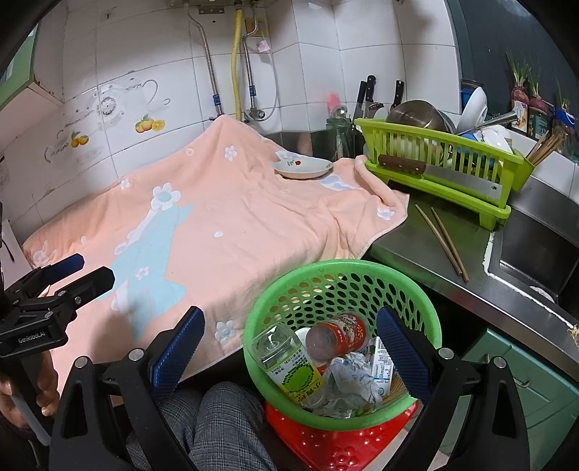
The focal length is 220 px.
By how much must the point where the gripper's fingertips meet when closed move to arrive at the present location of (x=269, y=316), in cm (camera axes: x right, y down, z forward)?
(-3.0, 7.0, 20.0)

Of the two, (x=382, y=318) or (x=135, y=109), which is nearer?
(x=382, y=318)

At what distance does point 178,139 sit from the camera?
603 mm

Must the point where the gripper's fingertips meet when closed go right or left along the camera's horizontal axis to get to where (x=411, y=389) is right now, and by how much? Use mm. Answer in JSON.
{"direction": "right", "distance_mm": 48}

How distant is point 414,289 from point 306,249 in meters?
0.19

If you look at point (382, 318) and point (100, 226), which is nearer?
point (382, 318)

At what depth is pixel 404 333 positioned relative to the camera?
8.1cm

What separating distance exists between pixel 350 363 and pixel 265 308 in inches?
6.26

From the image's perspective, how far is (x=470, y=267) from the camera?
0.889ft

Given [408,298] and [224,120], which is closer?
[408,298]

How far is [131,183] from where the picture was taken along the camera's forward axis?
53.4 centimetres

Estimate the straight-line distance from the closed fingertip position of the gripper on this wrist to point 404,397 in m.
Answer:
0.18

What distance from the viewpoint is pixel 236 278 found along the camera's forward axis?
0.32m

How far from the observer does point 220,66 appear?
0.55 m

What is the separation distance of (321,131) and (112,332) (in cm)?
82.4

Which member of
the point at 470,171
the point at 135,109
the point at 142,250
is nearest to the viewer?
the point at 470,171

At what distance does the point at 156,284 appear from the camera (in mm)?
323

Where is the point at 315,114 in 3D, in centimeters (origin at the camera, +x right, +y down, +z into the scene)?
(9.9, -48.2, 70.8)

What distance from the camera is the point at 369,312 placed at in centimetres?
39.3

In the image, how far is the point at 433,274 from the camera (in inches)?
11.11

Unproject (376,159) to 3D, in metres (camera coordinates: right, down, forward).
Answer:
(0.223, -0.219, 0.502)

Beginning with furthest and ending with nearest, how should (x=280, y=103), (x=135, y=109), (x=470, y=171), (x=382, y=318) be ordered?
(x=280, y=103) > (x=135, y=109) > (x=470, y=171) > (x=382, y=318)

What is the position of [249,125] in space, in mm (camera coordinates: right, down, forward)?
(-148, -455, 737)

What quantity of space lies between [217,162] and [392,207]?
52.1cm

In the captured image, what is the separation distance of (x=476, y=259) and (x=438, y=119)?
0.34 meters

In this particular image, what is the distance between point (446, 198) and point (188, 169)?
715mm

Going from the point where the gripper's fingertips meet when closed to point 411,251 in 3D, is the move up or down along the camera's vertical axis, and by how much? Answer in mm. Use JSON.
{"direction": "up", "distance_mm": 29}
